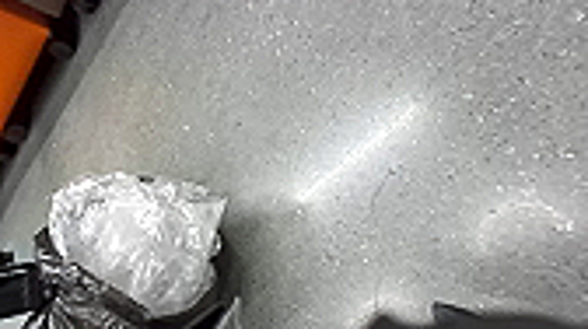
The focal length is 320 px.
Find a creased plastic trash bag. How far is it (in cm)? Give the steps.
Pixel: (134, 225)
Endpoints: (51, 231), (214, 254)
Apparent size = sqrt((214 - 51)**2 + (254 - 231)**2) = 165 px
Actual size ~ 16.1 cm
Depth = focal length * actual size / apparent size = 320 * 16.1 / 165 = 31.2 cm
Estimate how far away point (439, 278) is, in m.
0.28
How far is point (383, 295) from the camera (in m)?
0.30
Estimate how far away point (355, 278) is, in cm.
32.5
